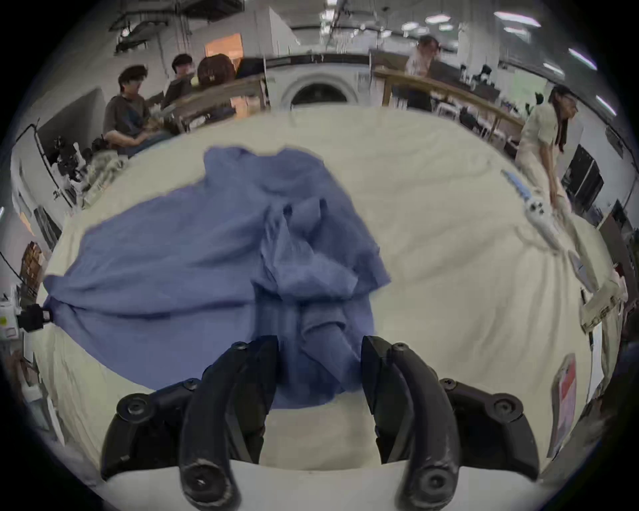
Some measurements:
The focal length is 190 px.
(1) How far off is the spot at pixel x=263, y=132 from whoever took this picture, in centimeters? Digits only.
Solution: 37.5
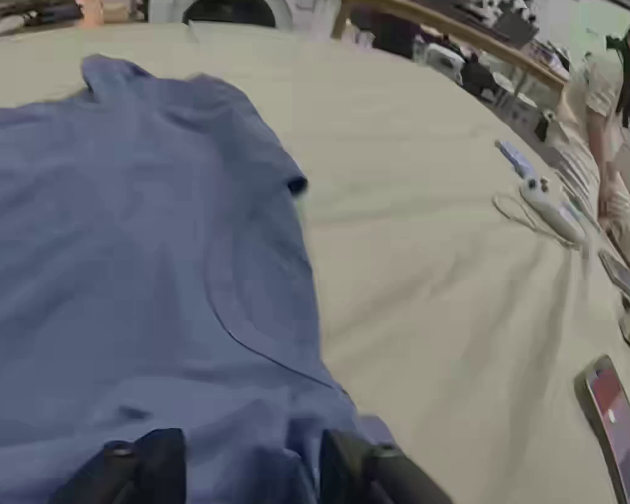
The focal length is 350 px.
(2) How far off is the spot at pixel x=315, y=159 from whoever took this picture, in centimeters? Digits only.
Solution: 34.5
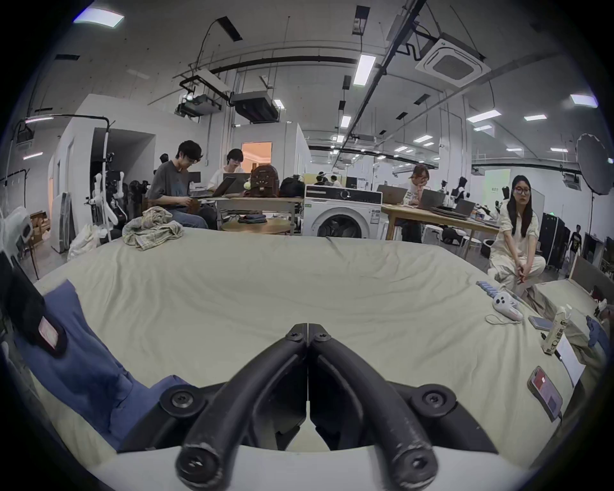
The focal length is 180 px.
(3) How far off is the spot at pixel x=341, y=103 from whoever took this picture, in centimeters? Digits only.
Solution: 555.1
